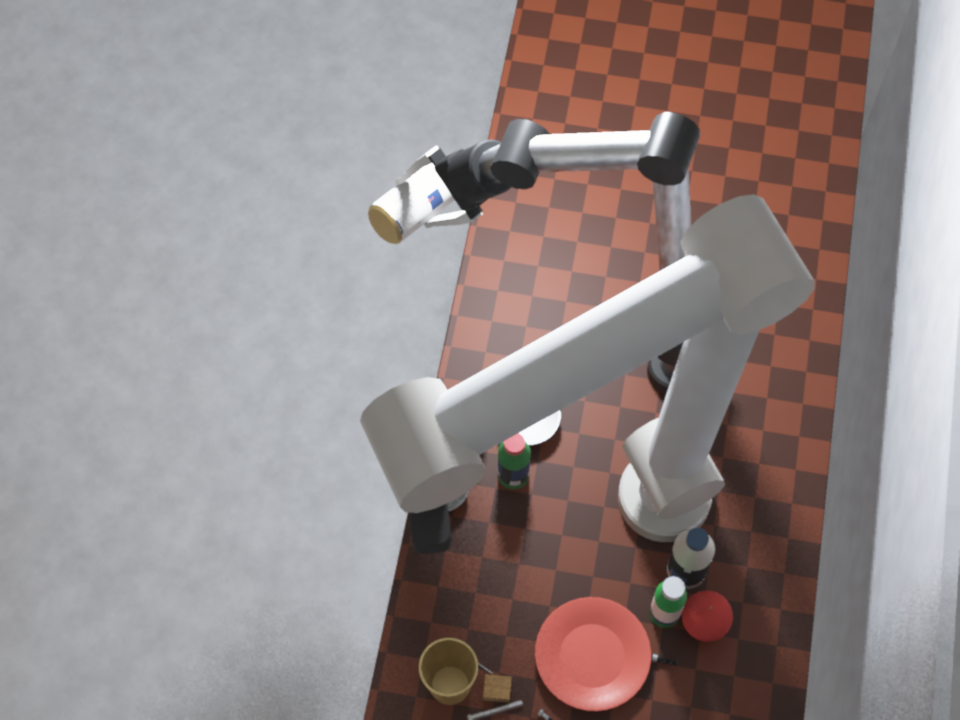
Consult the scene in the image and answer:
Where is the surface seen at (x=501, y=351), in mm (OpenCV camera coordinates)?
(33, -13, 2478)

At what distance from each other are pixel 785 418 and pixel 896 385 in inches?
8.59

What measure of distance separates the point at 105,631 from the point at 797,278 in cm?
193.3

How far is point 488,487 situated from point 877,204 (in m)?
1.098

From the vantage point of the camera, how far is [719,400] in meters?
1.969

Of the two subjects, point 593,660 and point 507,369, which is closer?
point 507,369

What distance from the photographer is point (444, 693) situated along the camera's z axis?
2249mm

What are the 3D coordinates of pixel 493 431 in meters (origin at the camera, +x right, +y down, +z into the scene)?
(0.015, 0.077, 1.742)

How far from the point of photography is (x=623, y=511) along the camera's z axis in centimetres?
234.2

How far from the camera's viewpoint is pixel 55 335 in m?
3.447

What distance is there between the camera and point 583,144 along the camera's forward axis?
1.953 metres

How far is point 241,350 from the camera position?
342.9cm

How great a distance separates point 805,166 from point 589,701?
0.953 metres

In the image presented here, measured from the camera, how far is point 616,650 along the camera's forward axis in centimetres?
227.3

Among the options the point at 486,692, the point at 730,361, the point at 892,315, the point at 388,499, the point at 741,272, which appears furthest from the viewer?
the point at 388,499

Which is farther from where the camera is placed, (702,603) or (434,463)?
(702,603)

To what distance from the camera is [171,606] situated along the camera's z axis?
3191 mm

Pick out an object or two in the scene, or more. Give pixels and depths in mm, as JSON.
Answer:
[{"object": "hex key", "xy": [494, 710], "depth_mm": 2235}]
